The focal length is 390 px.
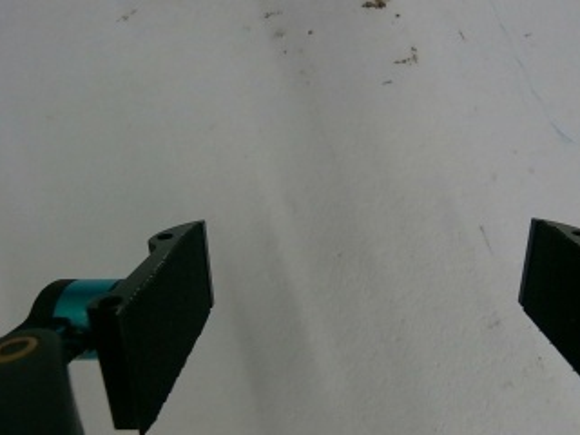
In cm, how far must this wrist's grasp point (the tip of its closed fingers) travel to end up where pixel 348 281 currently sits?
6.8

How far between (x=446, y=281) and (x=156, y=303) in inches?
5.67

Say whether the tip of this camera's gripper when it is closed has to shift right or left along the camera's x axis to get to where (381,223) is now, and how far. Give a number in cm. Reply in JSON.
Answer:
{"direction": "right", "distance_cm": 2.4}

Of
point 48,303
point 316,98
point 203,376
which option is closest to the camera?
point 48,303

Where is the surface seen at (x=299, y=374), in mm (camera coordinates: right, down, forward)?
(5, 67, 168)

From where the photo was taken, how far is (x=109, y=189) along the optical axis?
0.17 meters

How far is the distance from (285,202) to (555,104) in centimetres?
15.6

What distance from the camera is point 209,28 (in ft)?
0.62

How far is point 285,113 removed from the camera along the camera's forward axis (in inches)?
7.27

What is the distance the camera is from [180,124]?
0.589ft

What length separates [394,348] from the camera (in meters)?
0.17

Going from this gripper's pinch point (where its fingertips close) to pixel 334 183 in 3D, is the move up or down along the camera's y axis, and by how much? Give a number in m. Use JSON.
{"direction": "up", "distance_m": 0.024}

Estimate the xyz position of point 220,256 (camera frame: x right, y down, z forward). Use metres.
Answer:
(-0.030, 0.017, 0.172)

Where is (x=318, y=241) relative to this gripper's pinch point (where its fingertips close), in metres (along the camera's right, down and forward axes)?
(-0.006, 0.003, 0.066)

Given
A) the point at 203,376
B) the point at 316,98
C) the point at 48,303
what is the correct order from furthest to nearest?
the point at 316,98 > the point at 203,376 > the point at 48,303

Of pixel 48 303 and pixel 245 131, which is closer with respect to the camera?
pixel 48 303

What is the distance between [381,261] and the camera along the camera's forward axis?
178mm

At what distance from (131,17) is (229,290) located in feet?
0.43

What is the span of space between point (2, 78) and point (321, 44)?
140mm

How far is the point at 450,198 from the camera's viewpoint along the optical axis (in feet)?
0.61

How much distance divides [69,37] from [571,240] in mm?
206

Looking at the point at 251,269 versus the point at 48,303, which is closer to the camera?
the point at 48,303

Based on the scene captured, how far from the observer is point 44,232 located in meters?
0.17

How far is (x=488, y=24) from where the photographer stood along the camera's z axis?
7.99 inches

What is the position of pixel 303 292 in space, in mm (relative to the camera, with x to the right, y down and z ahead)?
(6, 33, 173)

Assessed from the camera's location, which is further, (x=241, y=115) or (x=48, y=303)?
(x=241, y=115)

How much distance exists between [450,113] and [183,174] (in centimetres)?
13.3
